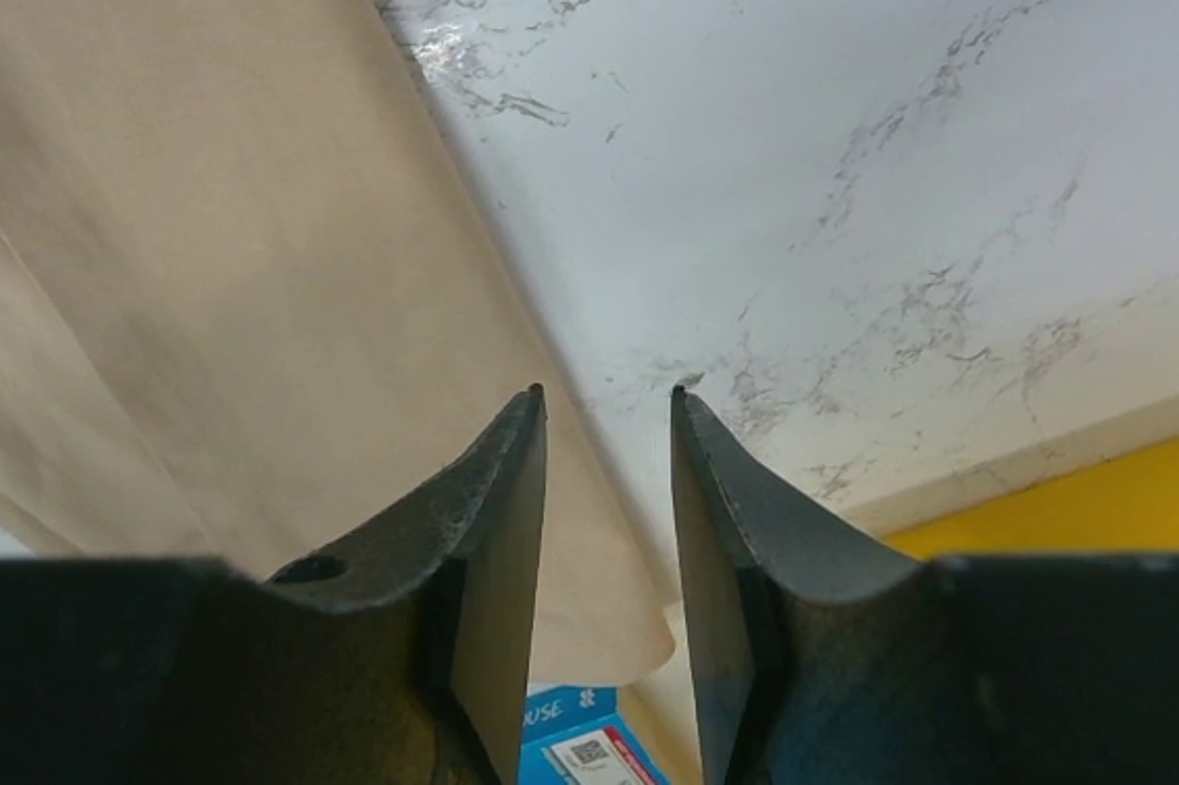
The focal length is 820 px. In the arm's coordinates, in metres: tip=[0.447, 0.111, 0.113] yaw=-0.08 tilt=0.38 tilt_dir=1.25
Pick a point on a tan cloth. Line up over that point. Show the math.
Tan cloth: pixel (238, 319)
Spot straight below the gripper: (576, 210)
Offset right in the picture ~ -0.104 m
Offset up in the picture ~ -0.032 m
Picture right, in the arm's axes = (cos(yaw), sin(yaw)) = (cos(-0.08), sin(-0.08)) = (0.997, -0.080)
Picture up, in the arm's axes = (-sin(yaw), cos(yaw)) = (0.080, 0.997)
Move = offset right * picture right + offset up * picture up = -0.104 * (0.997, -0.080) + (-0.032) * (0.080, 0.997) = (-0.106, -0.024) m
Goal = tip + move = (0.447, 0.111) + (-0.106, -0.024) = (0.341, 0.087) m
Distance to move = sqrt((-0.106)**2 + (-0.024)**2) = 0.109 m
Lined up before the move (within 0.02 m)? 0.109 >= 0.02, so no
